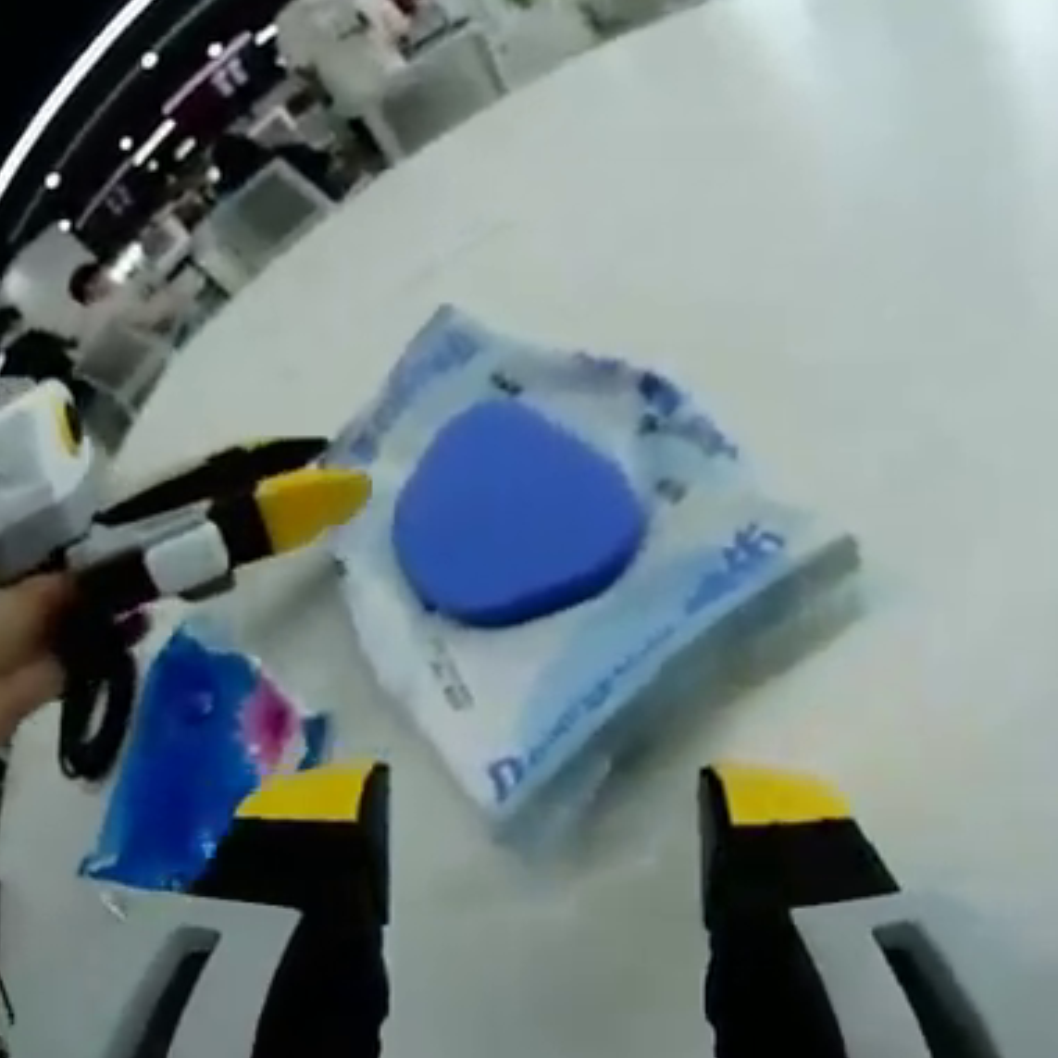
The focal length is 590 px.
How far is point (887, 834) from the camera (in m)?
0.091
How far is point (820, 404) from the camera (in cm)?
15.9
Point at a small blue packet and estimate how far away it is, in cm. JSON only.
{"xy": [215, 726], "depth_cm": 19.7}
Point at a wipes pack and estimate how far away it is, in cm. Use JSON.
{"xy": [531, 706], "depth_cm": 14.2}
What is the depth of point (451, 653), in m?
0.166
